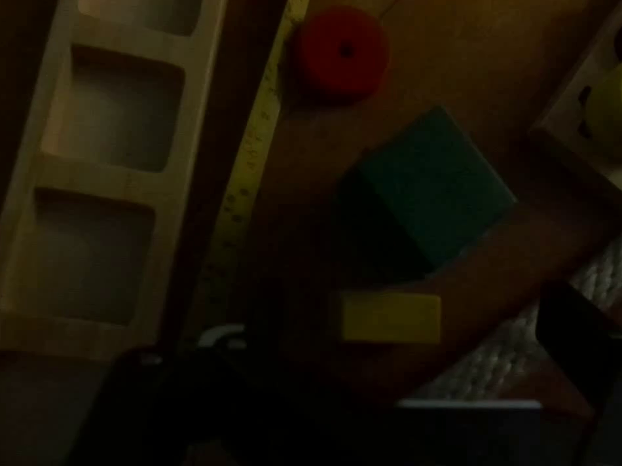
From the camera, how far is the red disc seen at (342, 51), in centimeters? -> Approx. 18.6cm.
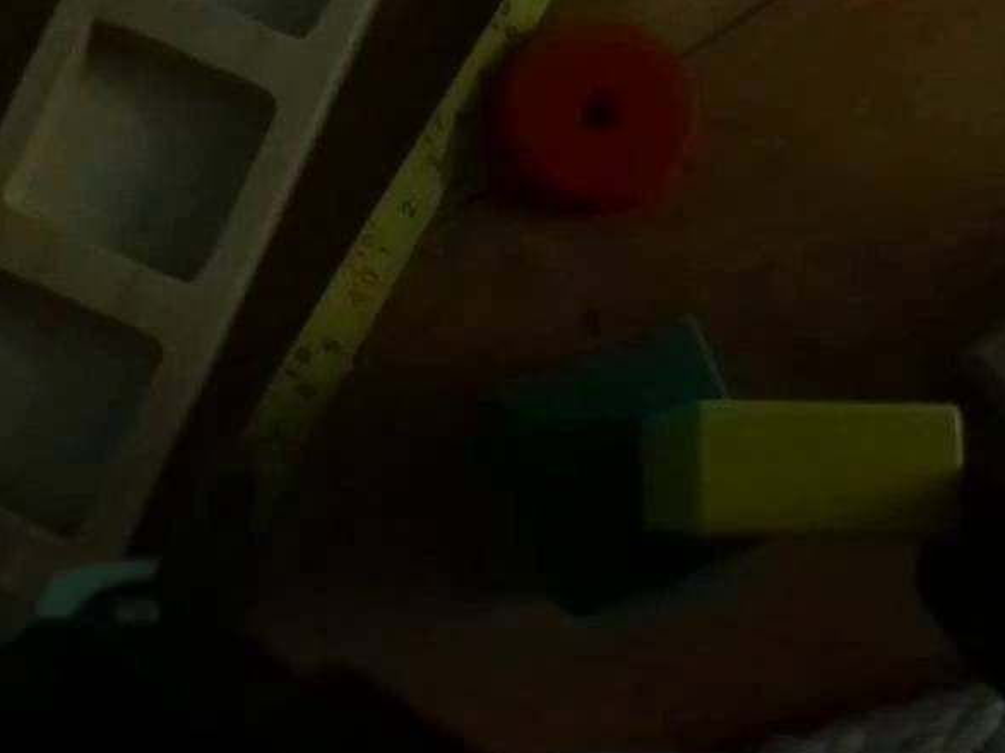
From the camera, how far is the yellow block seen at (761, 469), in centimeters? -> Approx. 15.4cm.
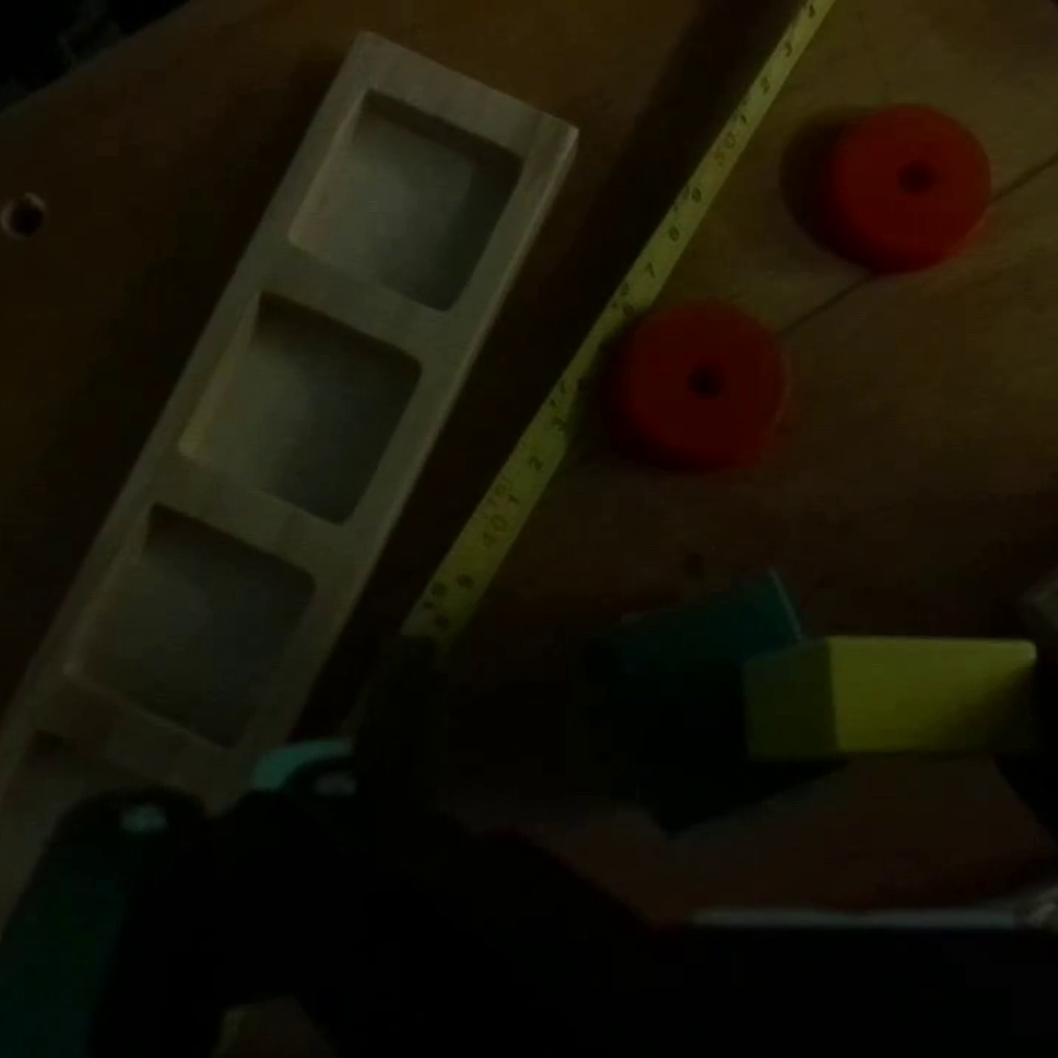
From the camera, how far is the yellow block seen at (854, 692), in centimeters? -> Approx. 14.4cm.
